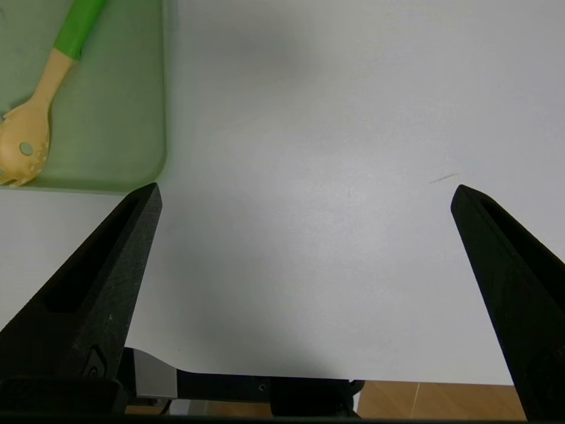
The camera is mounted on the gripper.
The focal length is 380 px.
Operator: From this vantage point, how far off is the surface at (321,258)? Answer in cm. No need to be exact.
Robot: 30
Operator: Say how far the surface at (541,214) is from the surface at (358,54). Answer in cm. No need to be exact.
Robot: 19
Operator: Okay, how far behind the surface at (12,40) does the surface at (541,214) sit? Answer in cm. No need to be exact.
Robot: 5
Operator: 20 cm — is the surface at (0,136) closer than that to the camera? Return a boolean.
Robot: false
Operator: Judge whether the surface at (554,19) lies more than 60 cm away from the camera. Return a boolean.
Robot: false
